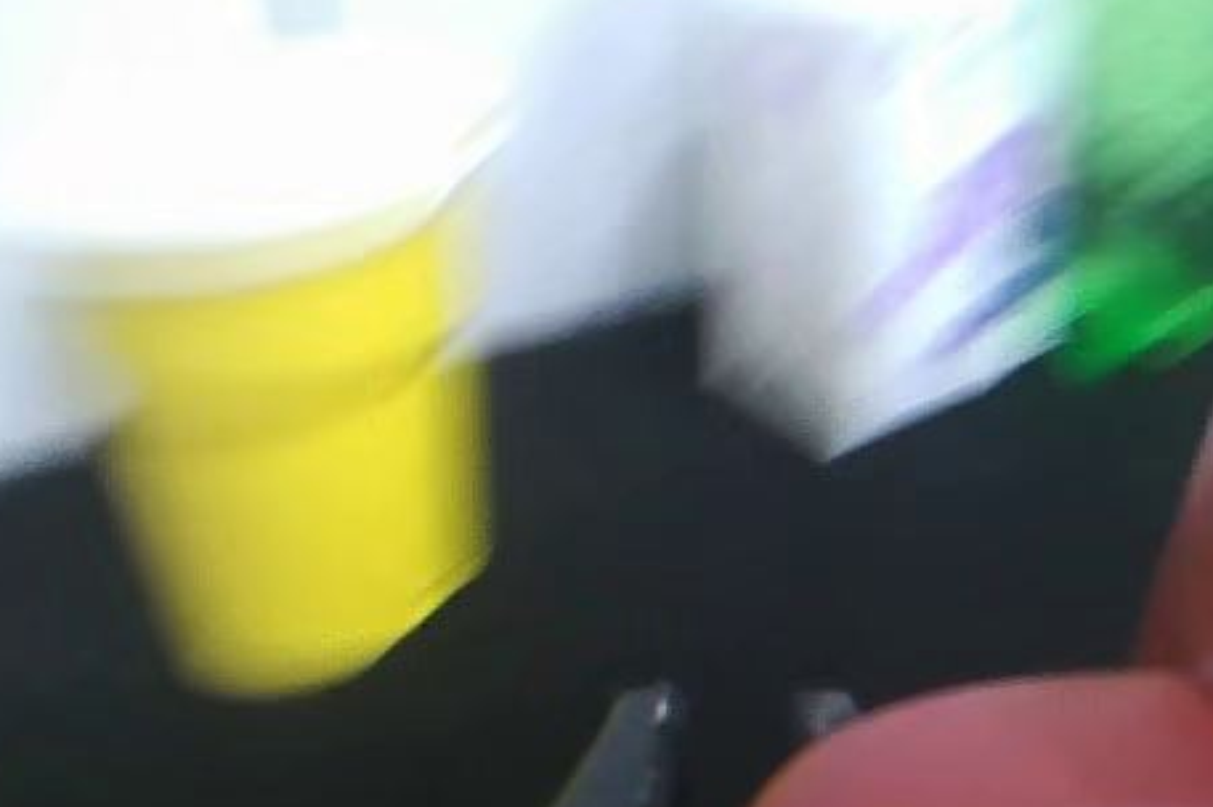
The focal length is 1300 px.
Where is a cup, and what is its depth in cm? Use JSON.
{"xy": [253, 221], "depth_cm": 17.0}
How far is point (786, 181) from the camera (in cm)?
27.8
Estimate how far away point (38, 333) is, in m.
0.274
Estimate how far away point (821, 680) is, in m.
0.202
